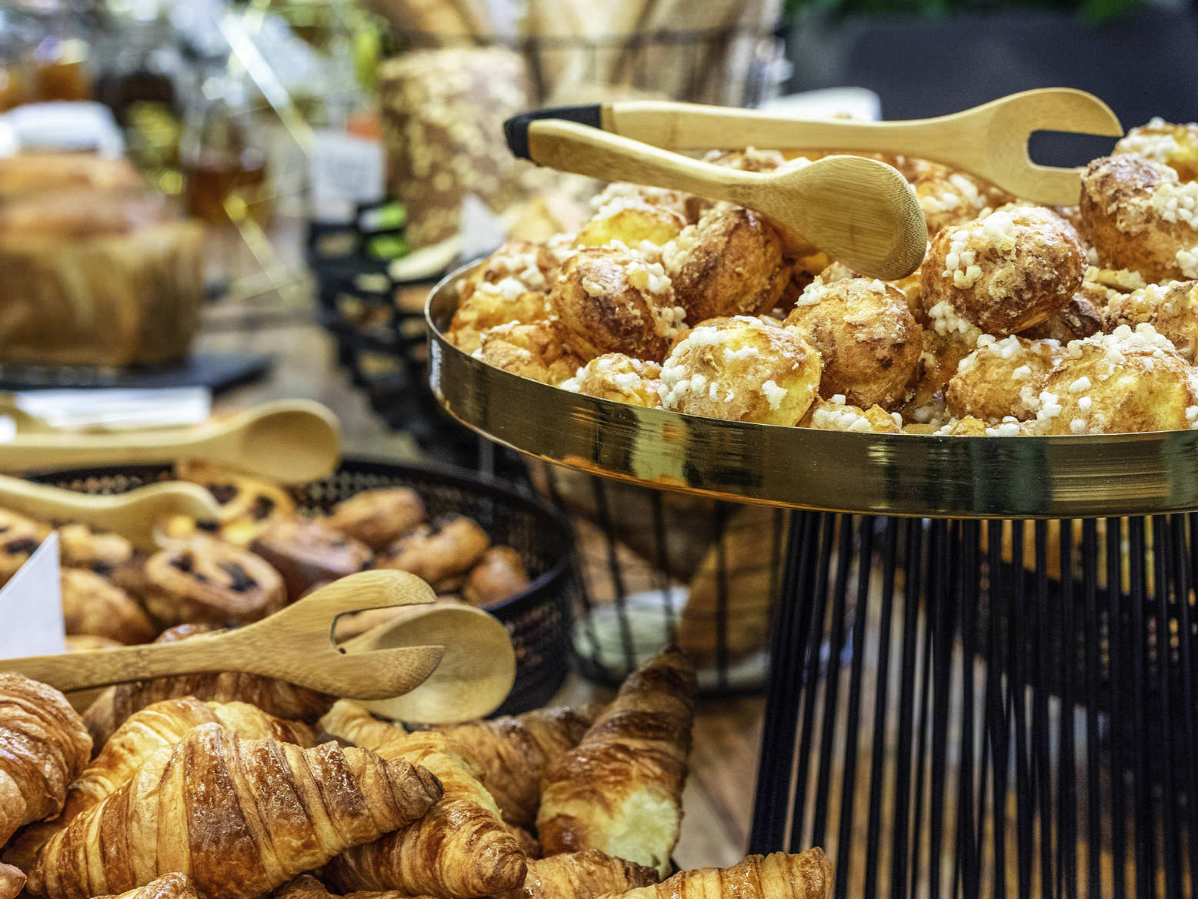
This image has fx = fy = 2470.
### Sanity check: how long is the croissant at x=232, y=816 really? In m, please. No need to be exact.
0.12 meters

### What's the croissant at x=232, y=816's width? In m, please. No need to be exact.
0.05 meters

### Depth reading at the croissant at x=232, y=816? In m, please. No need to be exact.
0.73 meters

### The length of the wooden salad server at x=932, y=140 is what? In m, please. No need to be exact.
0.20 meters

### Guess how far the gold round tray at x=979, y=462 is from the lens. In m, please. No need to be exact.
0.69 meters

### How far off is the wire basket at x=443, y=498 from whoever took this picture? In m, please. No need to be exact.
1.11 meters

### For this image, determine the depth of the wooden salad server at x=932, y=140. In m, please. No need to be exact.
0.81 meters

